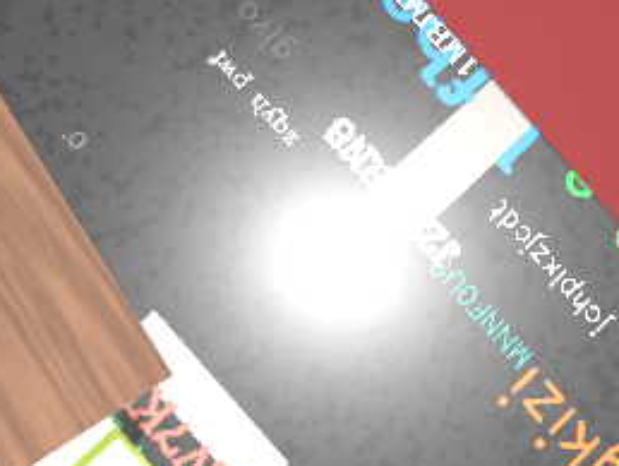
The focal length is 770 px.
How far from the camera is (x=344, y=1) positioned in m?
0.259

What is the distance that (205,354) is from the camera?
0.796ft

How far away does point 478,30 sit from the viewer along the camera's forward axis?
1.142 m

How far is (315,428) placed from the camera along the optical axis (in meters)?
0.251
